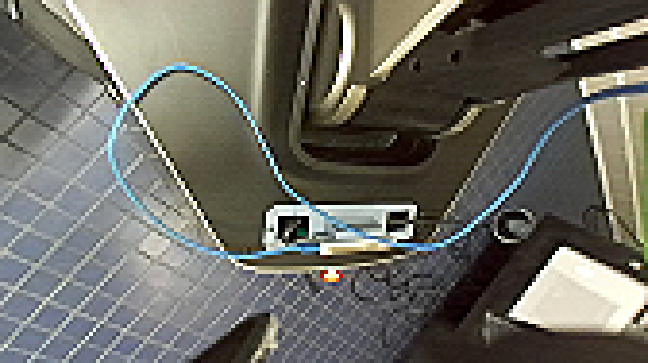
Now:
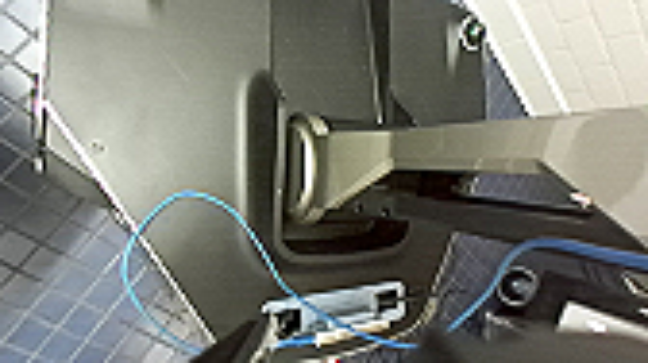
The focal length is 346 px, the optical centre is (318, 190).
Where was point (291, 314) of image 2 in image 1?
[298, 221]
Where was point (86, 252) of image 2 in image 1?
[78, 131]
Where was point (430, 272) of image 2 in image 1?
[445, 199]
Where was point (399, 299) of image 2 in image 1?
[408, 221]
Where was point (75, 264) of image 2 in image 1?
[66, 142]
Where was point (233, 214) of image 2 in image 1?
[245, 102]
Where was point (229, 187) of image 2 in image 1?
[243, 72]
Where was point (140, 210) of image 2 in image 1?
[136, 80]
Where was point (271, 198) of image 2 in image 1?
[293, 89]
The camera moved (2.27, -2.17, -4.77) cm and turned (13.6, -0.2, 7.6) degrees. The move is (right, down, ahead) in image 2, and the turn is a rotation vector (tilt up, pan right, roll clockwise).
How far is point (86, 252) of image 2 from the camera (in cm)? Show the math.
In image 1: (78, 131)
Lens distortion: small
Corrected for the turn = (78, 131) rotated by (-13.6, 0.2, -7.6) degrees = (80, 246)
Disparity in x = 80 - 86 = -6 px, too small to triangulate
Estimated depth ≈ 62.1 cm
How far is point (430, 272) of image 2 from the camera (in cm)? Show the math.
In image 1: (445, 199)
Lens distortion: small
Corrected for the turn = (445, 199) rotated by (-13.6, 0.2, -7.6) degrees = (456, 265)
Disparity in x = 456 - 430 = 26 px
Pixels from centre = 456 - 318 = 138 px
Depth = (focal length × move right - pixels from centre × move ahead) / disparity = (346 × 2.27 - 138 × (-4.77)) / 26 = (785.42 - (-658.26)) / 26 = 1443.68 / 26 = 55.5 cm
